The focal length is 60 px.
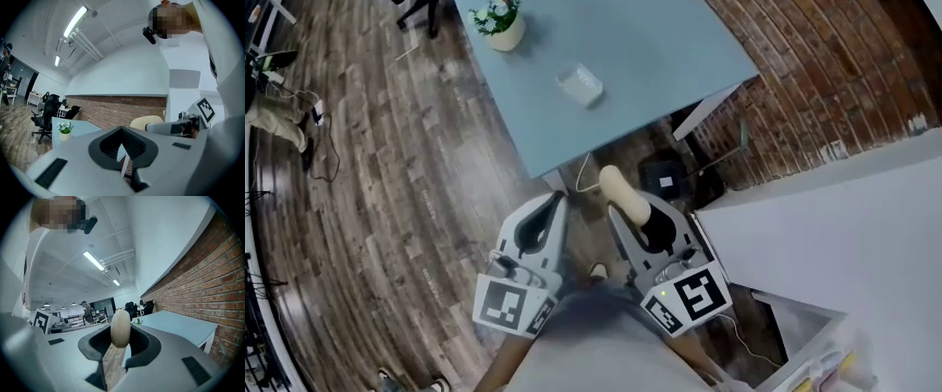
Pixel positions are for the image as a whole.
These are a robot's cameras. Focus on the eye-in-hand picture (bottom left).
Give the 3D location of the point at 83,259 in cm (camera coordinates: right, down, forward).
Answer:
(-168.3, -147.1, 201.9)

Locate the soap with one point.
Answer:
[120, 328]

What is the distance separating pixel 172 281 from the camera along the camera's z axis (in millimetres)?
736

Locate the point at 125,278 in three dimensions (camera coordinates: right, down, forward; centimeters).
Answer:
(23.7, -126.6, 466.8)

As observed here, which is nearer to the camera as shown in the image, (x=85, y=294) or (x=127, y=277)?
(x=127, y=277)

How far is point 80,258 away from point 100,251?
35.24 inches

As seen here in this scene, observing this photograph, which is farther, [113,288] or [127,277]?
[113,288]

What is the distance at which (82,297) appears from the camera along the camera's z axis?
209.01 inches

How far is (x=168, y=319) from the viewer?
2.280ft

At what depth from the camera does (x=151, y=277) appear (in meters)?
1.18

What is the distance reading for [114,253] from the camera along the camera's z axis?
218.1 centimetres

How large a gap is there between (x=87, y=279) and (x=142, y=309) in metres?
4.00

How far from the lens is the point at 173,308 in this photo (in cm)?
83.9

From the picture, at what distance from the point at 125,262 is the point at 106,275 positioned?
3.915 ft

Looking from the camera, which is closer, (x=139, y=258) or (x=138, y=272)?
(x=139, y=258)

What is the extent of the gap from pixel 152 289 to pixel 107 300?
4476mm

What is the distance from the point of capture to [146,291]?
2.10m

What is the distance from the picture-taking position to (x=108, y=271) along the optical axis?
2.66m
